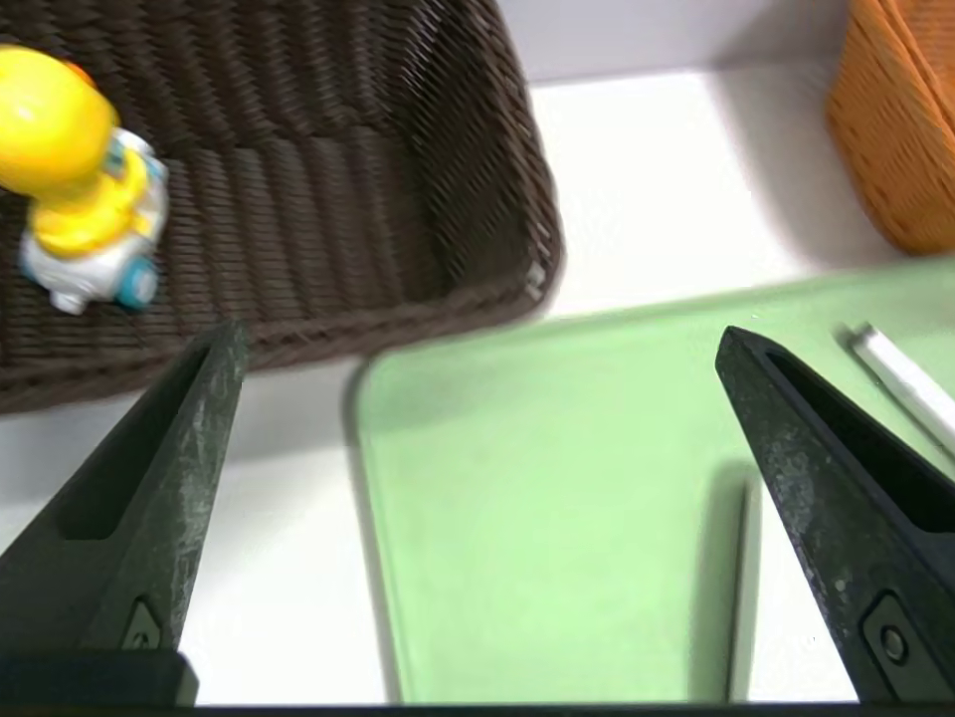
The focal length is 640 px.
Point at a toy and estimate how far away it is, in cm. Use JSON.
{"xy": [41, 137], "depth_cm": 23.4}
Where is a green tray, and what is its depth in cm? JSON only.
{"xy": [558, 466], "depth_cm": 32.2}
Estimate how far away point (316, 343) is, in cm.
23.4
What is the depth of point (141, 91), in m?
0.325
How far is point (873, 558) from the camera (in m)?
0.078
